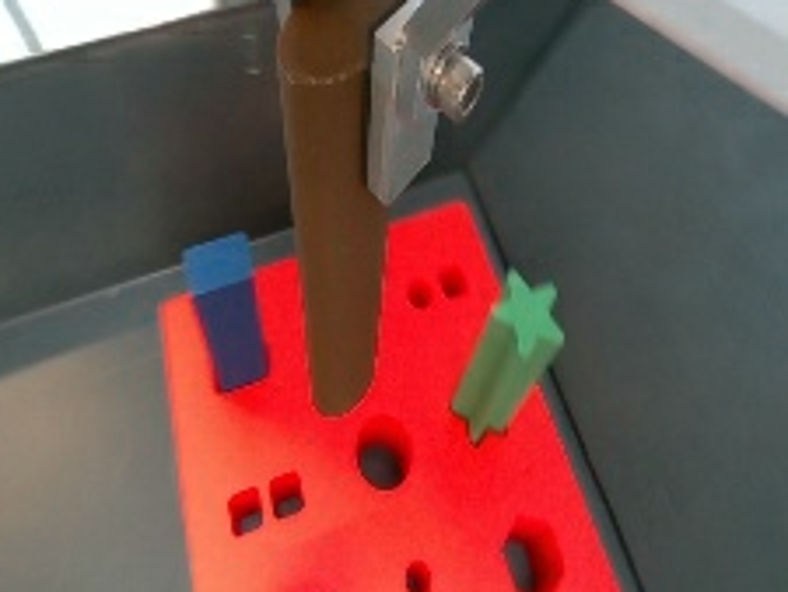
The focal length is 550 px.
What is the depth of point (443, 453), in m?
0.34
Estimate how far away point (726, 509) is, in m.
0.32
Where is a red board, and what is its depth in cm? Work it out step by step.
Position in the image: (281, 516)
Opposite edges: (191, 545), (550, 426)
Size in the image = √((550 - 191)² + (545 - 426)²) = 378 px
True size ≈ 22.6 cm
Depth = focal length × true size / size in the image = 550 × 22.6 / 378 = 32.9 cm
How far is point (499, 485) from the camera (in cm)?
33.0
